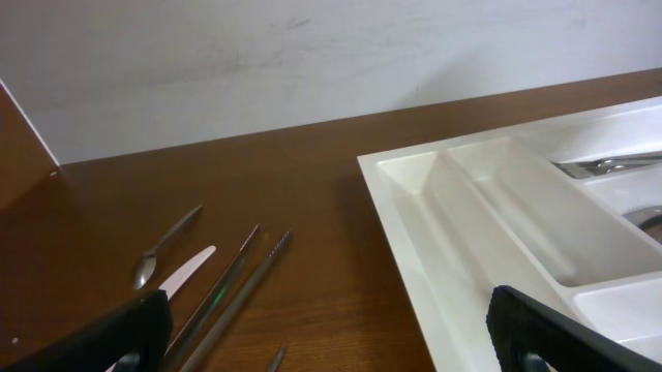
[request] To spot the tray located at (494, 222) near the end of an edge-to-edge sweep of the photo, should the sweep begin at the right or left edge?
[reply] left
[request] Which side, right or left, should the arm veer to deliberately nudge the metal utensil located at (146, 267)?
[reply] left
